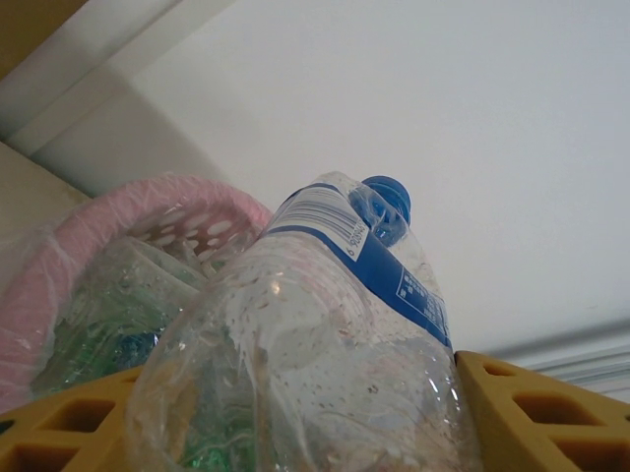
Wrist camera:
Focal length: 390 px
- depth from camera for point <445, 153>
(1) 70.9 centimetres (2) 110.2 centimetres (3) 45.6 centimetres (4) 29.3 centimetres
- 3
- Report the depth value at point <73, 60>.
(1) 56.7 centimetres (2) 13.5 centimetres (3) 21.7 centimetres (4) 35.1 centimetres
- 4
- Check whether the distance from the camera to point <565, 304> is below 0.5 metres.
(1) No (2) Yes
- 1
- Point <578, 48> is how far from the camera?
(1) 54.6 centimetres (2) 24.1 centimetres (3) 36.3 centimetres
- 3
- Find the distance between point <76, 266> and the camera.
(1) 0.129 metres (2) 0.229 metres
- 1
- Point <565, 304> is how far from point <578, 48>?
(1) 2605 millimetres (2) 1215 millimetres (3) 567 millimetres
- 3
